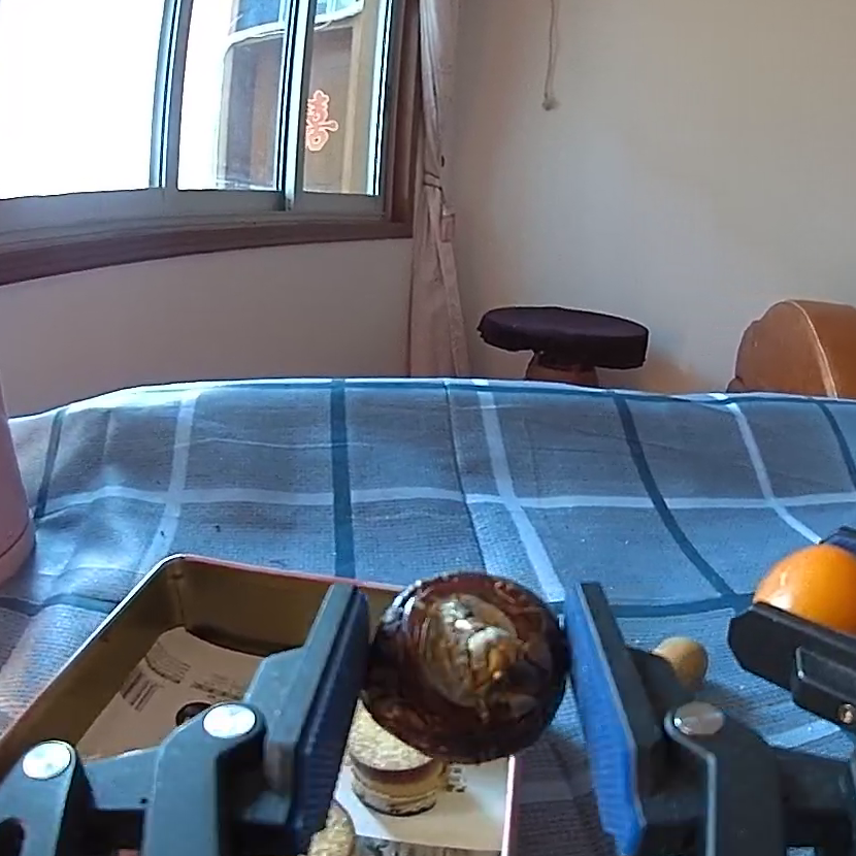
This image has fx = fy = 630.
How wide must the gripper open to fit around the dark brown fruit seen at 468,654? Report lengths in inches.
1.5 in
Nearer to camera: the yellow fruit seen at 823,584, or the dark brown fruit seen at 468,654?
The dark brown fruit
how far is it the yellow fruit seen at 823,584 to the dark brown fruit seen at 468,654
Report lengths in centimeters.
9.5 cm
